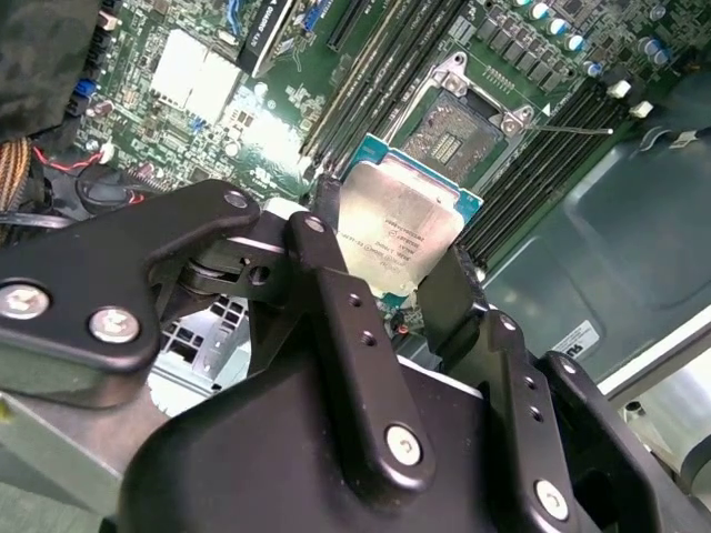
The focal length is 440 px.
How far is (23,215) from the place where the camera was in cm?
23.5

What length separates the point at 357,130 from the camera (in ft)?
0.95

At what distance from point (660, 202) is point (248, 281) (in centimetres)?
23.7

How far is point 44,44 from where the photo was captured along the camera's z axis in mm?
213

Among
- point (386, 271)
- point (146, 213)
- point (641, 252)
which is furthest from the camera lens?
point (641, 252)

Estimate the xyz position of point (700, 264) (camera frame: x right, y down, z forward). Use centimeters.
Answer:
(15.8, 0.1, 19.9)

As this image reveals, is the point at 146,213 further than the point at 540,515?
Yes

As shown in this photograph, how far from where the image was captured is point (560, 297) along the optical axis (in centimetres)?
26.7

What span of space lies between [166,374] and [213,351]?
0.04m

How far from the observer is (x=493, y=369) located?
102mm

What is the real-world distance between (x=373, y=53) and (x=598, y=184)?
0.17 meters

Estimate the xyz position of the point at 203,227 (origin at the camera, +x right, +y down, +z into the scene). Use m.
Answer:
(-0.032, -0.008, 0.093)

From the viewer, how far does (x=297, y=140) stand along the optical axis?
298 mm

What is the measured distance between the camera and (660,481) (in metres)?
0.09

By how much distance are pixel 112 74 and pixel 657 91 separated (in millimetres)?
345

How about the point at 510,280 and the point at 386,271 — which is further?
the point at 510,280

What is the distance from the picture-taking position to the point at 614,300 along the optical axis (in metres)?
0.23

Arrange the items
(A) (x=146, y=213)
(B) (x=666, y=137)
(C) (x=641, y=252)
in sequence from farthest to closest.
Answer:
(B) (x=666, y=137) → (C) (x=641, y=252) → (A) (x=146, y=213)

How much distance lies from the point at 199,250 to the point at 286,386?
0.04m

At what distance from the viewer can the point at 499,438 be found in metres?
0.08

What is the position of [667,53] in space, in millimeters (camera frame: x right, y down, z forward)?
(184, -123, 256)

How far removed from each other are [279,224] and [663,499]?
0.10m
